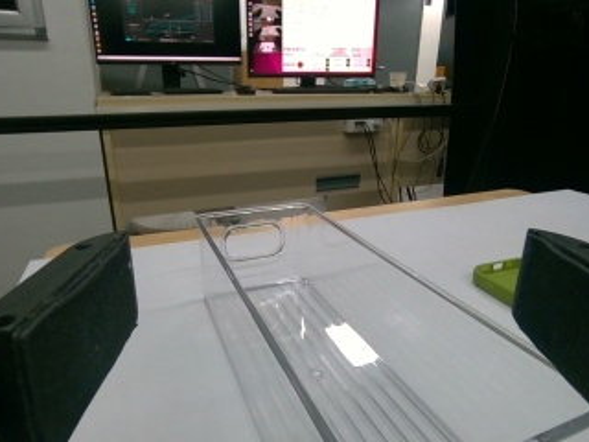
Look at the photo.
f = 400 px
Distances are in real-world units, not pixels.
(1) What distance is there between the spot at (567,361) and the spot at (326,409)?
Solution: ~16.9 cm
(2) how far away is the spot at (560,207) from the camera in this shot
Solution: ~60.0 cm
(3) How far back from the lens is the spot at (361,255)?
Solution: ~27.1 cm
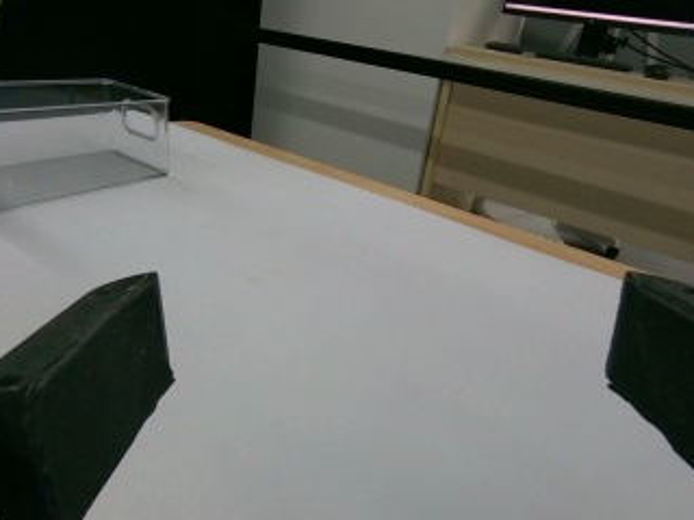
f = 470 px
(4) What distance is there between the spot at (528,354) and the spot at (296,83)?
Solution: ~161.8 cm
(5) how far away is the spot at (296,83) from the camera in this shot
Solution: ~171.0 cm
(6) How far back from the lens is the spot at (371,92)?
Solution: ~155.8 cm
